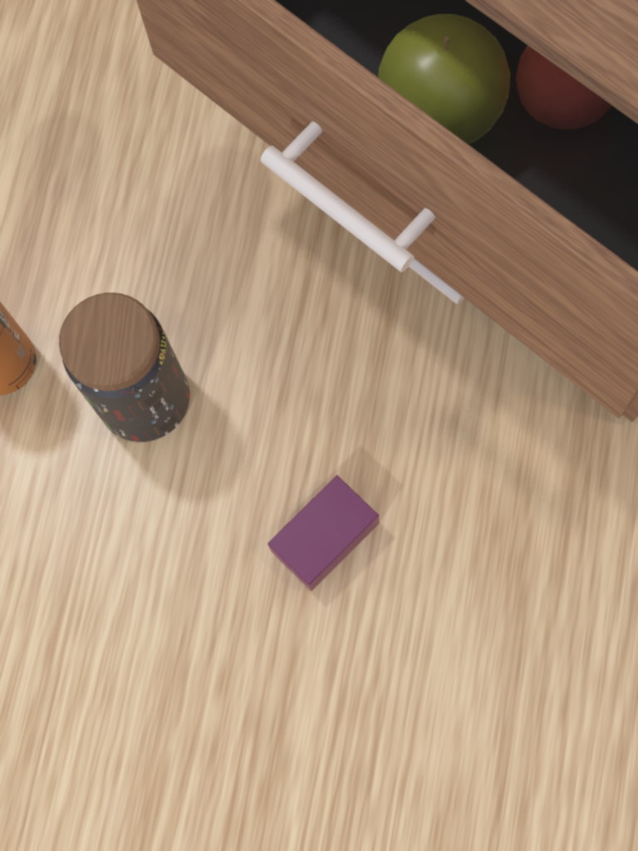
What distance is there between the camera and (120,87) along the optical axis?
1003 mm

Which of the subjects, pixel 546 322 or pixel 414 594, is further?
pixel 414 594

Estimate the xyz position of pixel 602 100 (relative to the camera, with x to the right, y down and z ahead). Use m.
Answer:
(0.164, -0.187, 0.741)

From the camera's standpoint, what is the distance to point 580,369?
0.712m

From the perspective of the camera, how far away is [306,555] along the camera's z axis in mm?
863

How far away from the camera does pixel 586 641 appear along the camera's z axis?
86.6 centimetres

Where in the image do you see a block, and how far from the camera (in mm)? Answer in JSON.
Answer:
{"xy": [324, 533], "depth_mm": 867}

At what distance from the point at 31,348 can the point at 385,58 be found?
0.346m

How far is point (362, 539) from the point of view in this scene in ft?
2.922

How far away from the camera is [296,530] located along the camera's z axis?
34.18 inches

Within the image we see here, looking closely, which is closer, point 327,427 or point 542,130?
point 542,130

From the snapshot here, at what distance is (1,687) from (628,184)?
0.528m

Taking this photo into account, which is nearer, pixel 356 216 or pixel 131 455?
pixel 356 216

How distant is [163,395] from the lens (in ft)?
2.795

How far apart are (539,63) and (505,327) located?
152 mm

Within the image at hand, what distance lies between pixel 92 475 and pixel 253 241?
0.212 m

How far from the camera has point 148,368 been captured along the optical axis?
80.7 centimetres

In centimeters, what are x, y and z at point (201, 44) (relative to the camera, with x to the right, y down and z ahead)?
(-6.8, -21.9, 73.6)
